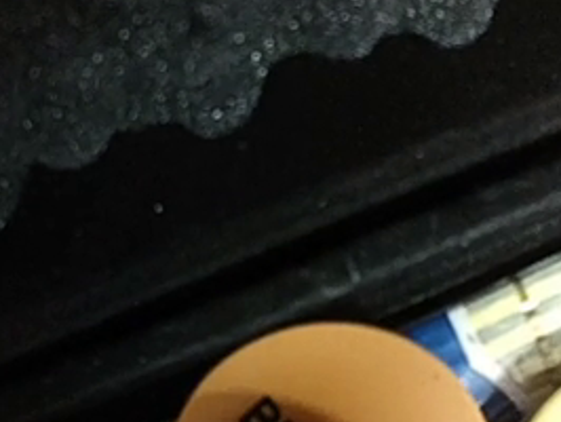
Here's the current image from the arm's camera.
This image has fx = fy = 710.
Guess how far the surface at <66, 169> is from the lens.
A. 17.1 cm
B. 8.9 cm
B
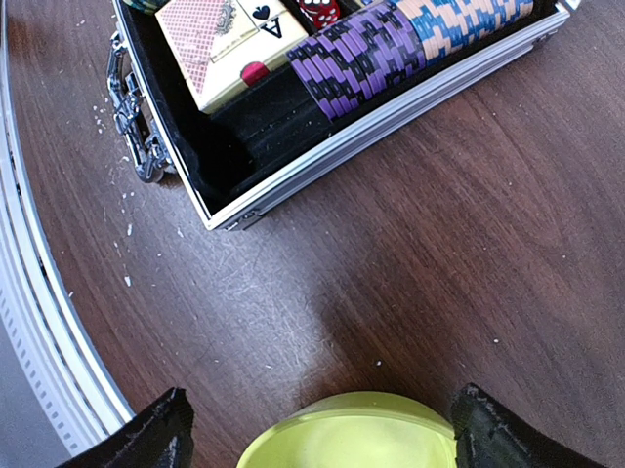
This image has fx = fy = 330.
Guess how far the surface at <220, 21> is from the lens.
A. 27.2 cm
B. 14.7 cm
B
